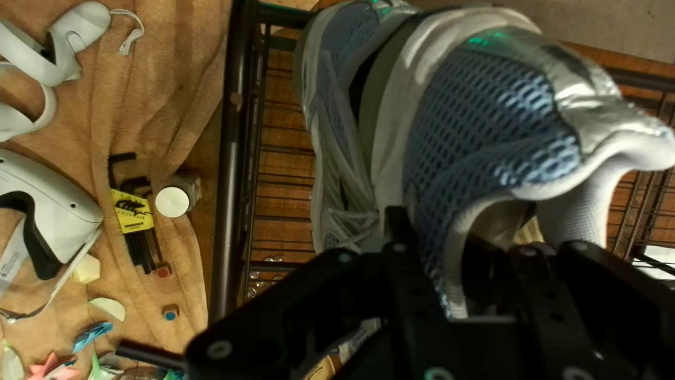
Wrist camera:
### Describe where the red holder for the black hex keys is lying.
The holder is yellow, not red; it's on the tan cloth.

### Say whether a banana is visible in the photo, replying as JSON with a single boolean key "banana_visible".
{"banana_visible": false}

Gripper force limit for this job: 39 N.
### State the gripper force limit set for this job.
39 N

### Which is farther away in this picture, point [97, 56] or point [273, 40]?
Point [97, 56].

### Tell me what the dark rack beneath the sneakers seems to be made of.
It seems to be made of metal wire.

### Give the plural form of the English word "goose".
The plural of "goose" is "geese".

